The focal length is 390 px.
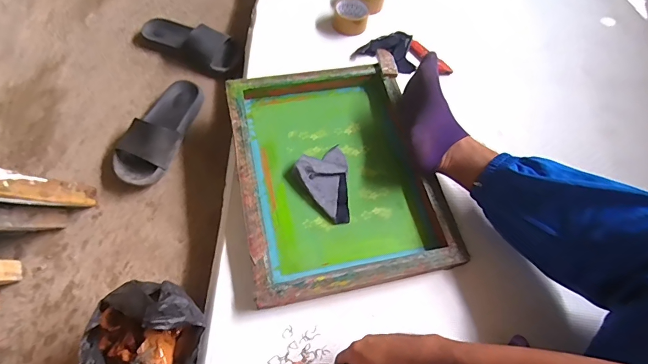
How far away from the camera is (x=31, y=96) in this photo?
2.854ft

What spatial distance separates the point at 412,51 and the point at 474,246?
470mm

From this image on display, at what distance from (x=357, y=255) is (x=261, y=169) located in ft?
0.807

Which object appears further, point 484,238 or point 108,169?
point 108,169

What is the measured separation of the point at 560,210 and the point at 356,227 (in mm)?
319

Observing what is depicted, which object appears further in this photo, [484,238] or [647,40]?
[647,40]

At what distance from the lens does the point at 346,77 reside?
0.827 m

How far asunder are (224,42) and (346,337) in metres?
0.719

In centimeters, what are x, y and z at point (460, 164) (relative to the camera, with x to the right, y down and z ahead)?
(23.7, -3.1, 67.2)

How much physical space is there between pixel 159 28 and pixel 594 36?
1.147m

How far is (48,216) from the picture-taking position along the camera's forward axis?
0.682 metres

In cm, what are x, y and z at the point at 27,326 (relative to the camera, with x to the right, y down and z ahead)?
(-50.2, 24.5, 65.2)

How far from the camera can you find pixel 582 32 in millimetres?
1067

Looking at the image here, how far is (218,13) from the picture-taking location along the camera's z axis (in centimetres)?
103.7

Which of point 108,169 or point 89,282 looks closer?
point 89,282

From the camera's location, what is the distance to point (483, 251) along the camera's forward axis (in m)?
0.660

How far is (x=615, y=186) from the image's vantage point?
0.552 meters

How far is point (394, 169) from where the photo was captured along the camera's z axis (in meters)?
0.746

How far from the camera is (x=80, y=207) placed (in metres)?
0.731

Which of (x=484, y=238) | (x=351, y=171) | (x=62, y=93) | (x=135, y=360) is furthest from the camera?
(x=62, y=93)

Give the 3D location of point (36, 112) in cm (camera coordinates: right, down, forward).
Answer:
(-63.5, -15.2, 85.0)

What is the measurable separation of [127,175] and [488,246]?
683 millimetres

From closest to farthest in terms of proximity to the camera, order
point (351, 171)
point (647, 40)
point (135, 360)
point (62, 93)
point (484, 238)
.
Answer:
point (135, 360) < point (484, 238) < point (351, 171) < point (62, 93) < point (647, 40)
